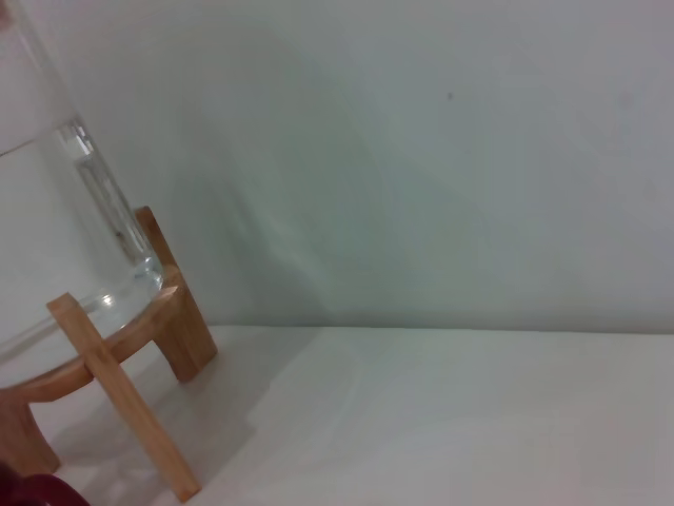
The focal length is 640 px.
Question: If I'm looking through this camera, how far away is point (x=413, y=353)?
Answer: 0.455 meters

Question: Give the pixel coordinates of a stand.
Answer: (x=126, y=390)

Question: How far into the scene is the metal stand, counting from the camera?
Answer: I can't find the metal stand in this picture.

